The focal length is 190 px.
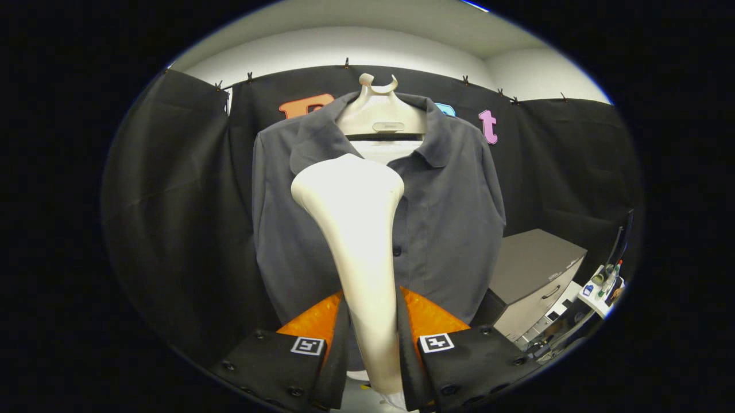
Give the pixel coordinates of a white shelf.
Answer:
(599, 304)

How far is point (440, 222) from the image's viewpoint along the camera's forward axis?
0.31 m

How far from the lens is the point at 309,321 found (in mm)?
88

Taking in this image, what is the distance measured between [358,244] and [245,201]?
39.21 inches

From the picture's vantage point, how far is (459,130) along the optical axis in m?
0.30

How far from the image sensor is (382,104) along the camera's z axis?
0.26 m

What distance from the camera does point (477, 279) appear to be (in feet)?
1.16

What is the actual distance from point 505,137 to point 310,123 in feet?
5.20

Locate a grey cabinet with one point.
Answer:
[534, 269]

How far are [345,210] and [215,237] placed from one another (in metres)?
1.03

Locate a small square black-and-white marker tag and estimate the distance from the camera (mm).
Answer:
[436, 342], 61 mm

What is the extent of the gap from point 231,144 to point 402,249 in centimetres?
107.2

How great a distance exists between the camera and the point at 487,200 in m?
0.34

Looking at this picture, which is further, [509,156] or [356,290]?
[509,156]

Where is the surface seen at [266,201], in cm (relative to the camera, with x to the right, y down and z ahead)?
(-14.8, -2.0, 23.5)

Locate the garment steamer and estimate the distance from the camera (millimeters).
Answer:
(359, 229), 116 millimeters

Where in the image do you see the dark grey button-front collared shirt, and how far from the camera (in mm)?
(448, 218), 315 mm

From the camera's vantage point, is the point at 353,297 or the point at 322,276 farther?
the point at 322,276

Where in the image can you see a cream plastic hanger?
[382, 115]

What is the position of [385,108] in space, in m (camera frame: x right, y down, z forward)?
(0.021, -0.194, 0.257)

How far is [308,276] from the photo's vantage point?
0.26 m

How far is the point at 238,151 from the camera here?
77.1 cm

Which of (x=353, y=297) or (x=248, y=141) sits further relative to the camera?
(x=248, y=141)
